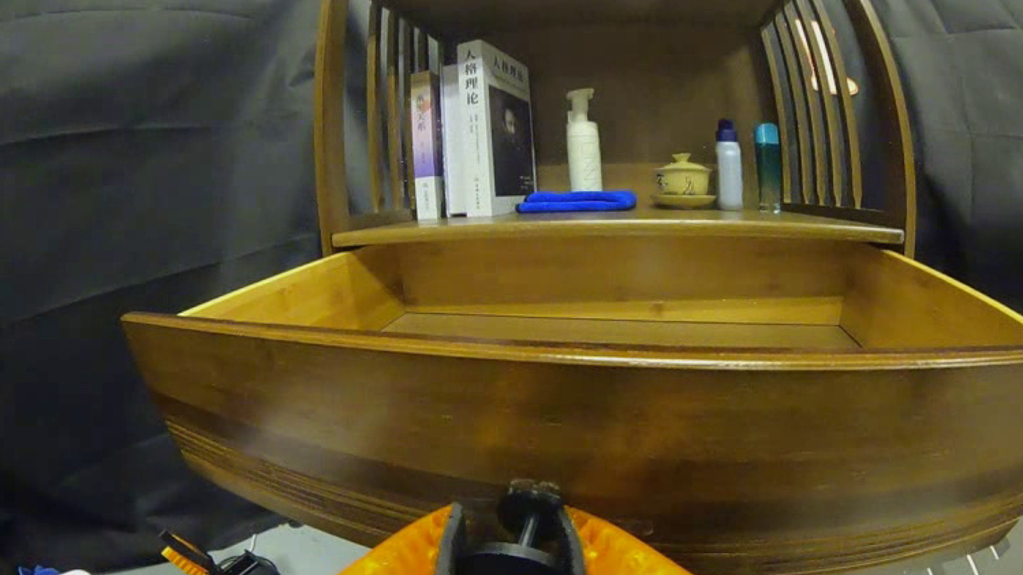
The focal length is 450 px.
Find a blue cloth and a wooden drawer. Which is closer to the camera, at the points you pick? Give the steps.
Blue cloth: pixel (575, 201), depth ≈ 52.2 cm
Wooden drawer: pixel (619, 429), depth ≈ 12.9 cm
Depths: 12.9 < 52.2
Closer: wooden drawer
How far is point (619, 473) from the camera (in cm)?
13.6
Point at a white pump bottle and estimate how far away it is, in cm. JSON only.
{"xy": [585, 144], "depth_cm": 54.5}
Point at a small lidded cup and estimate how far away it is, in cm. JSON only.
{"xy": [683, 180], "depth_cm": 50.4}
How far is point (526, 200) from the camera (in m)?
0.559
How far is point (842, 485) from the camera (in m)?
0.116
